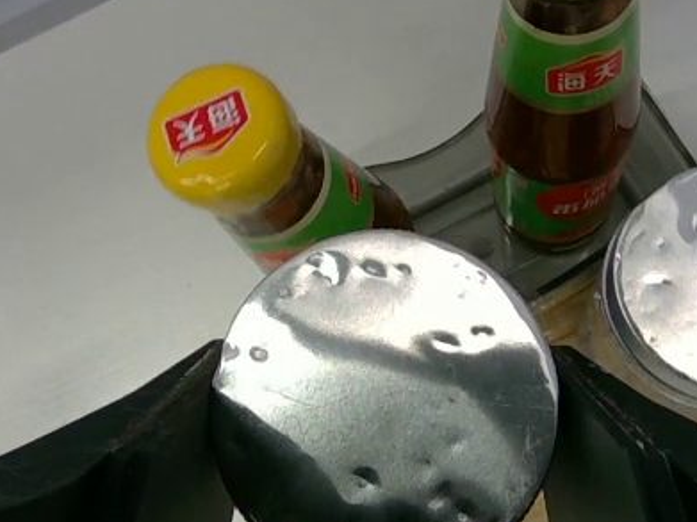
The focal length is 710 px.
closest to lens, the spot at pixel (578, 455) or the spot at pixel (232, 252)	The spot at pixel (578, 455).
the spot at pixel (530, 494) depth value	108 millimeters.
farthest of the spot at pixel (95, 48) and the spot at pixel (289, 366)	The spot at pixel (95, 48).
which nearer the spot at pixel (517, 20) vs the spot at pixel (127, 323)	The spot at pixel (517, 20).
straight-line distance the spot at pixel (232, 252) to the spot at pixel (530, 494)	266 millimeters.
